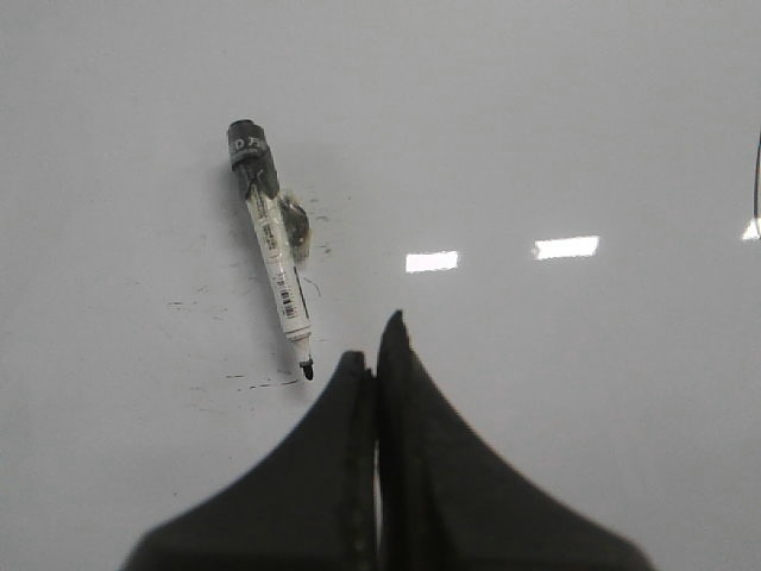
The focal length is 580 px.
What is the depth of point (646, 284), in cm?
32.5
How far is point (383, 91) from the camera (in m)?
0.333
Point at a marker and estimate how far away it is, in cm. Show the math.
Location: (252, 163)
Edges: (241, 120), (309, 379)
Apparent size = sqrt((309 - 241)^2 + (379 - 120)^2) = 268 px
Actual size ≈ 13.9 cm
Distance from the camera = focal length * actual size / apparent size = 580 * 13.9 / 268 = 30.1 cm
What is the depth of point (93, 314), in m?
0.318
